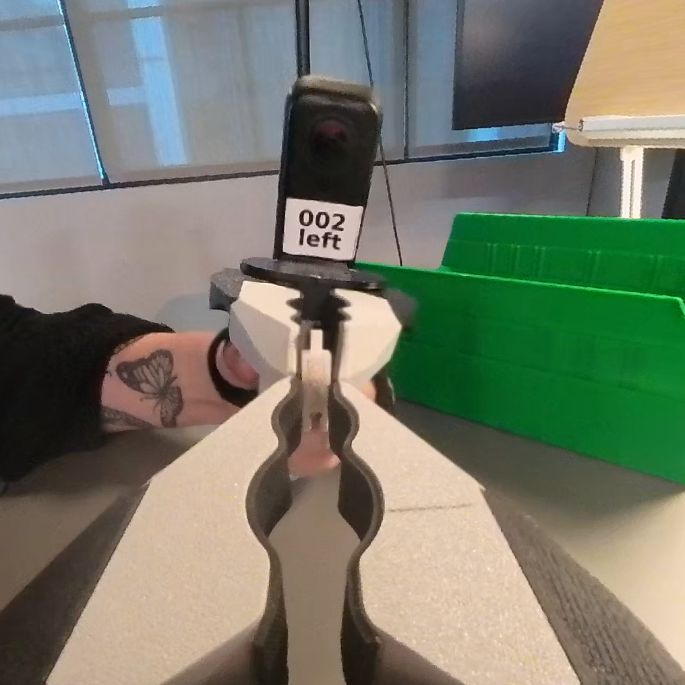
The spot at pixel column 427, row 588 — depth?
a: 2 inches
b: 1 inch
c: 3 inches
c
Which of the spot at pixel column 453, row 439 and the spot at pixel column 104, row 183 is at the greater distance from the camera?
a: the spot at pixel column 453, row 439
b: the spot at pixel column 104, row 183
b
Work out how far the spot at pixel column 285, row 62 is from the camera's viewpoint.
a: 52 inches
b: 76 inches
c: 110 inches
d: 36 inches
c
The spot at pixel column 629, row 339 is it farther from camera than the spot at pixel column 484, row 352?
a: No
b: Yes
a
